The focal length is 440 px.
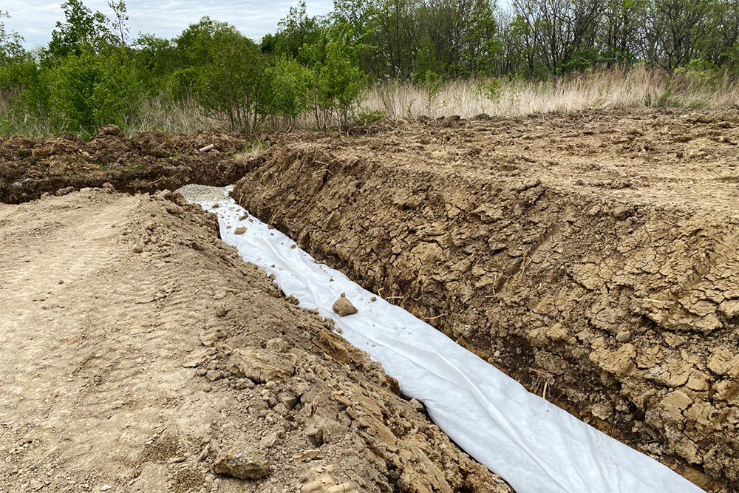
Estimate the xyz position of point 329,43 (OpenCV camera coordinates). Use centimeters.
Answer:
(-84, -425, 920)

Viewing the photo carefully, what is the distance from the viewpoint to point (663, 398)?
2568 mm

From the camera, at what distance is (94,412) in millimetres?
2281

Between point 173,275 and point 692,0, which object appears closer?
point 173,275

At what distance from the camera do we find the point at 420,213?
4.65 m

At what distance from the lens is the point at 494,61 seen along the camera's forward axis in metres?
17.3

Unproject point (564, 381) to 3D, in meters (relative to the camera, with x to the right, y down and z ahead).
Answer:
(1.35, 0.93, 3.03)

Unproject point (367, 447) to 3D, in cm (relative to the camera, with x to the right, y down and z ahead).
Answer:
(-1, 98, 213)

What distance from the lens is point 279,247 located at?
5.50m

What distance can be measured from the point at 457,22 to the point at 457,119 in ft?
33.3

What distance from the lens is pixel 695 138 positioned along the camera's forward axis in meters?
5.38

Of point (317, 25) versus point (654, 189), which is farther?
point (317, 25)

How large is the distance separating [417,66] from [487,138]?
12359 mm

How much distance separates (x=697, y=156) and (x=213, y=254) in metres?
5.24

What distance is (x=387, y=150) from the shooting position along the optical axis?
255 inches

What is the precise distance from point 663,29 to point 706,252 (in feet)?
44.3

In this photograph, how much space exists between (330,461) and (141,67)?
584 inches

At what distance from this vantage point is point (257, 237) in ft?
18.9

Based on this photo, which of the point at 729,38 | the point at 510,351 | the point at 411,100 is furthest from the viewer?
the point at 729,38

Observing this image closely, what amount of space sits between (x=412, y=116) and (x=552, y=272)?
23.9ft

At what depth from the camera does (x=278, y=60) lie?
1228 cm

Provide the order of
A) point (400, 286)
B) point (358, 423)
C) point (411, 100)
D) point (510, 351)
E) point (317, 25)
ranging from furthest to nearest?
point (317, 25), point (411, 100), point (400, 286), point (510, 351), point (358, 423)
